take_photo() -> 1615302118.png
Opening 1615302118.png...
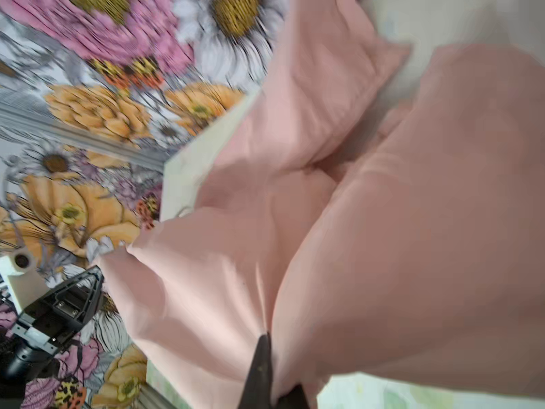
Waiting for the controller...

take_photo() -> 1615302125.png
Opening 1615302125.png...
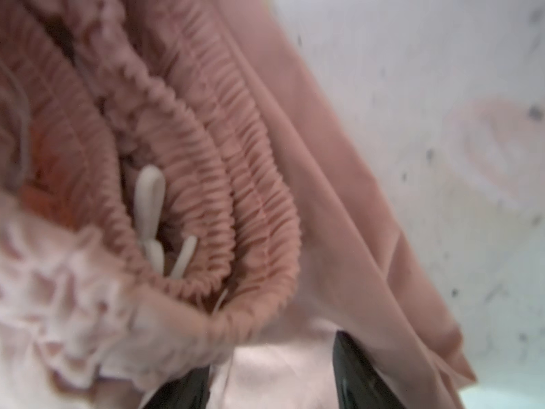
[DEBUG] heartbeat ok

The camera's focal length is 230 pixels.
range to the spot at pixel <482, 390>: 8.0 centimeters
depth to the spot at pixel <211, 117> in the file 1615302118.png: 68.8 centimeters
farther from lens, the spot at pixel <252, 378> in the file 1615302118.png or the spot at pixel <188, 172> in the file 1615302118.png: the spot at pixel <188, 172> in the file 1615302118.png
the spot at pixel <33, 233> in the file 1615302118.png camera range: 63.0 centimeters
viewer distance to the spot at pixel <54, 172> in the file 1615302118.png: 68.9 centimeters
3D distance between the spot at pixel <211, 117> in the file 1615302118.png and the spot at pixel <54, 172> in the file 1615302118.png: 49.2 centimeters
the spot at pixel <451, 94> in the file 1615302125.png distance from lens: 6.7 centimeters
